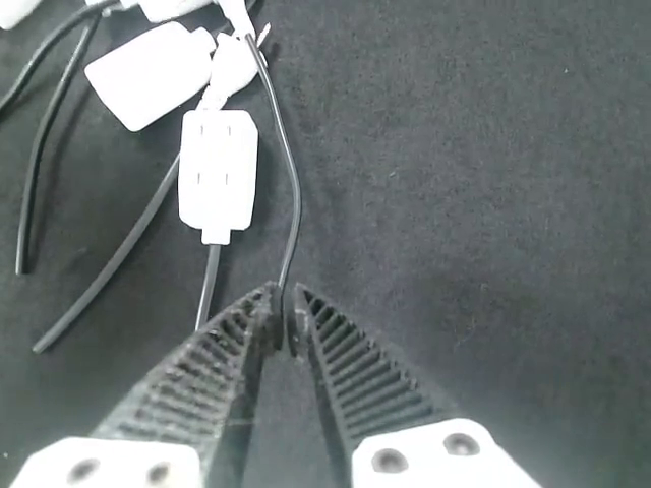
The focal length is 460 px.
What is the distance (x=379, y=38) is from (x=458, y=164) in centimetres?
7.3

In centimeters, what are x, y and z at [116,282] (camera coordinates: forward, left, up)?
(20.4, 8.9, -2.0)

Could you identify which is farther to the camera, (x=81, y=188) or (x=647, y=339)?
(x=81, y=188)

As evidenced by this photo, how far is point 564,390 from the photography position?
183mm

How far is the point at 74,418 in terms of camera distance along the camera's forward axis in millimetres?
192

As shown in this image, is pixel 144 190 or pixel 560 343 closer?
pixel 560 343

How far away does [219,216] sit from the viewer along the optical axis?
0.628 ft

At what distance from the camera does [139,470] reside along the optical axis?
0.237ft

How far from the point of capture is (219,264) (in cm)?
20.3

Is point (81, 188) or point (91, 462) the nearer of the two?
point (91, 462)

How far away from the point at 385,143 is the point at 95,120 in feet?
0.45

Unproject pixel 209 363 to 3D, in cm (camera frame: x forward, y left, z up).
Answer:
(9.9, 2.4, -2.7)

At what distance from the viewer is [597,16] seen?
21.9 centimetres

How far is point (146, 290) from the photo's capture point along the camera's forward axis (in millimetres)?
202

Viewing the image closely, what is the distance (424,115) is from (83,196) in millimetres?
161

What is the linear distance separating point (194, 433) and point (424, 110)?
17.6cm

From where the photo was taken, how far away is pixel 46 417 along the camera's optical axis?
0.19 meters
